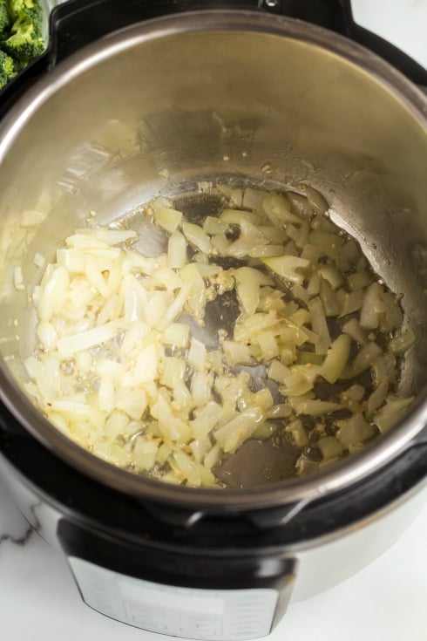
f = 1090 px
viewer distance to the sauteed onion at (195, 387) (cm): 56
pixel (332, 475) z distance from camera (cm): 43
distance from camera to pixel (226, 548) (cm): 43
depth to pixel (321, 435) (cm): 55
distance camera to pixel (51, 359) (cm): 56
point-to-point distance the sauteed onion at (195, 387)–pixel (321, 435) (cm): 7
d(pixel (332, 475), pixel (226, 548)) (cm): 5
